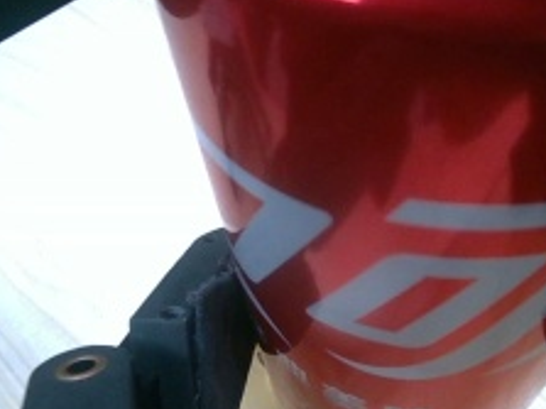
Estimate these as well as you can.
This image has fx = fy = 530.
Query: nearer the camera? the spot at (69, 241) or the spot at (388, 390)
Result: Looking at the spot at (69, 241) and the spot at (388, 390), the camera sits closer to the spot at (388, 390).
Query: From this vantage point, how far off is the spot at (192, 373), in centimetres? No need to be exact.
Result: The range from the camera to the spot at (192, 373) is 7 cm.
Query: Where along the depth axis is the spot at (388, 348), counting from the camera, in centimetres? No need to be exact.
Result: The spot at (388, 348) sits 6 cm from the camera.
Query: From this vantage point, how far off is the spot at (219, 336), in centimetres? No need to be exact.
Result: The spot at (219, 336) sits 8 cm from the camera.
